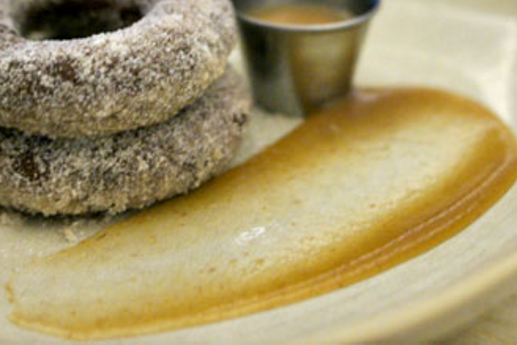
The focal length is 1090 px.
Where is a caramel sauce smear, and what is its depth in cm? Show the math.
Position in the image: (282, 221)
Edge pixels: (13, 320), (509, 131)
Span in the image = sqrt((509 - 13)**2 + (320 - 131)**2) = 531 px
Physical span ~ 14.9 cm
Depth = focal length * physical span / span in the image = 1090 * 14.9 / 531 = 30.6 cm
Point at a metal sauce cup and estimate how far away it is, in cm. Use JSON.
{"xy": [301, 48], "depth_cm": 34.9}
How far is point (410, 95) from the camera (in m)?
0.363
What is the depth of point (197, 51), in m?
0.301
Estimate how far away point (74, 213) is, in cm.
30.5
